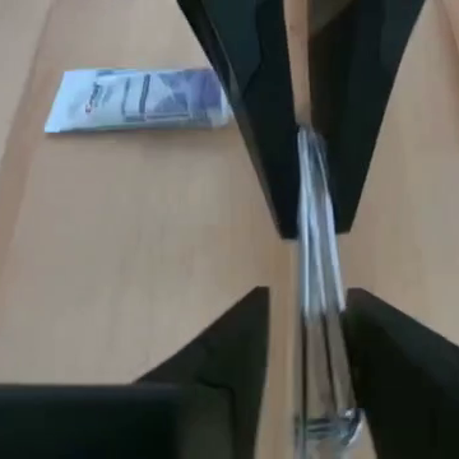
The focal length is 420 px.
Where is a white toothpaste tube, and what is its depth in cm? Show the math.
Pixel: (110, 100)
Edge pixels: (136, 70), (138, 128)
Apparent span = √((138 − 136)² + (128 − 70)²) = 58 px
Physical span ≈ 2.6 cm
Distance = focal length × physical span / apparent span = 420 × 2.6 / 58 = 18.8 cm
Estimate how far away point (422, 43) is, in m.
0.22
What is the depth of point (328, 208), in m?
0.10
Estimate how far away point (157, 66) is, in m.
0.20
